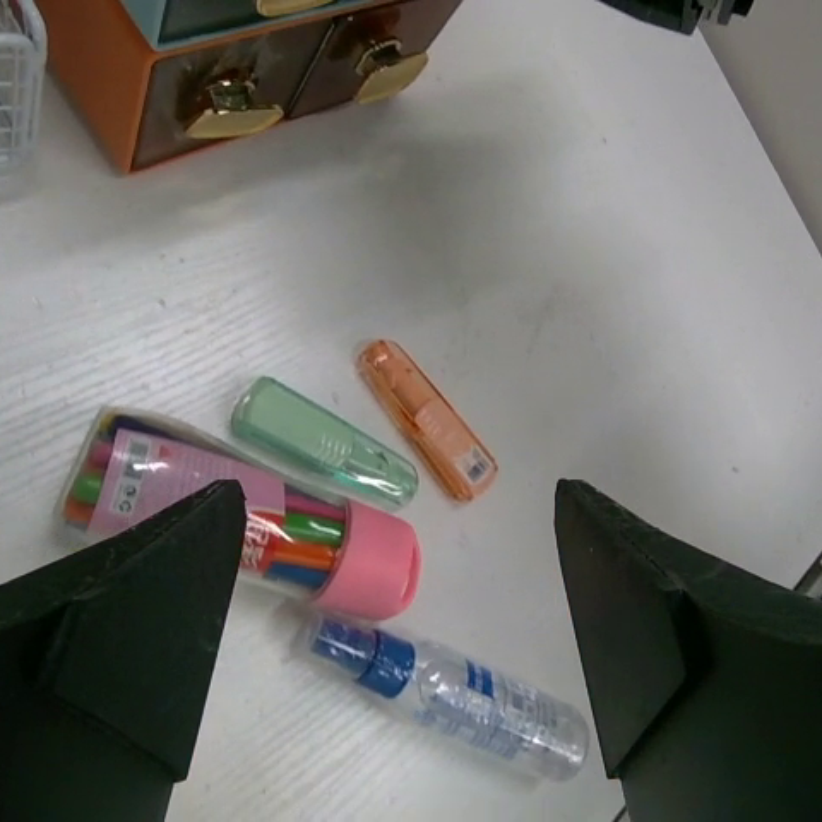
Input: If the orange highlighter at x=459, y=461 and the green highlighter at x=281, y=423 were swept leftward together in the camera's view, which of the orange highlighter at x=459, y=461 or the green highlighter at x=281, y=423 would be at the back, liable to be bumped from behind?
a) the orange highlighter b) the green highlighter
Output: a
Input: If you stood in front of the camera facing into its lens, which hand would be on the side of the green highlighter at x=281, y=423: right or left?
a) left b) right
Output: b
